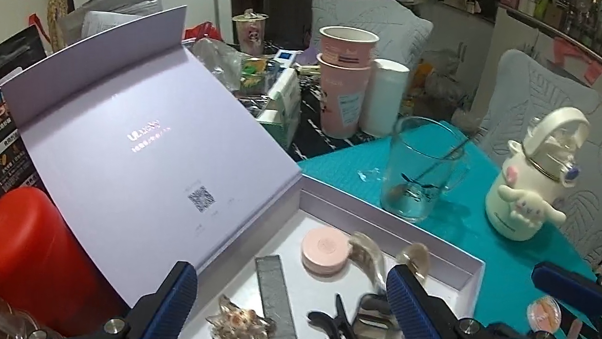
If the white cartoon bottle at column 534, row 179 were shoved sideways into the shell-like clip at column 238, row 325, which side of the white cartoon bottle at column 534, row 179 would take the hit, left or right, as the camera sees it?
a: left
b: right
a
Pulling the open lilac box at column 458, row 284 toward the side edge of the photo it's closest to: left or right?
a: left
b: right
b
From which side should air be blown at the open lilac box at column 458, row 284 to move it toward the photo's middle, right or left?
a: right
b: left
a
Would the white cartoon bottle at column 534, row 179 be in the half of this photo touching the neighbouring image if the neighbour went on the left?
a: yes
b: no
b
